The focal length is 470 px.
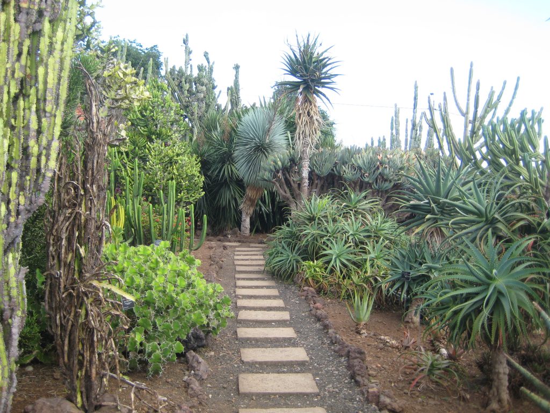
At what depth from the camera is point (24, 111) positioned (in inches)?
108

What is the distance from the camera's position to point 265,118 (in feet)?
43.9

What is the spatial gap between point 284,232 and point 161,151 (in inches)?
133

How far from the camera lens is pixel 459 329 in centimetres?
361

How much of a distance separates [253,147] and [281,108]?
7.24ft

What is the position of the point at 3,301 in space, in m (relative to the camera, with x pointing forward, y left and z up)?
(2.73, 1.59, -0.56)

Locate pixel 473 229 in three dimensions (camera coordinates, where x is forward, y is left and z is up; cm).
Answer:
(397, -169, -20)

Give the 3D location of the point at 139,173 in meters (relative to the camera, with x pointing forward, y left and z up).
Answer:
(9.78, 2.84, 0.68)

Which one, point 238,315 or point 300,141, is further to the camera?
point 300,141

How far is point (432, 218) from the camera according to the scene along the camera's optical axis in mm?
4883

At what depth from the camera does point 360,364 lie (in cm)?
444

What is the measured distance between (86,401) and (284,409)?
60.2 inches

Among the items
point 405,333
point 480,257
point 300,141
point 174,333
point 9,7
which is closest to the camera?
point 9,7

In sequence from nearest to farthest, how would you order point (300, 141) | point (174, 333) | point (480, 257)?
point (480, 257) < point (174, 333) < point (300, 141)

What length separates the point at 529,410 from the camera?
3.43 m

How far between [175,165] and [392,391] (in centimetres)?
741

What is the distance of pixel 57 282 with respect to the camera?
10.3 feet

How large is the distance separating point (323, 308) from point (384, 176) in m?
5.01

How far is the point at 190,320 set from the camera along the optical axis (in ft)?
14.3

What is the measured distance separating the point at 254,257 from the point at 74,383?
727 centimetres

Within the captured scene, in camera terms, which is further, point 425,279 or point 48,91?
point 425,279

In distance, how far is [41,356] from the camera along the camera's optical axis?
3967mm

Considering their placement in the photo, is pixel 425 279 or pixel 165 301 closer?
pixel 165 301
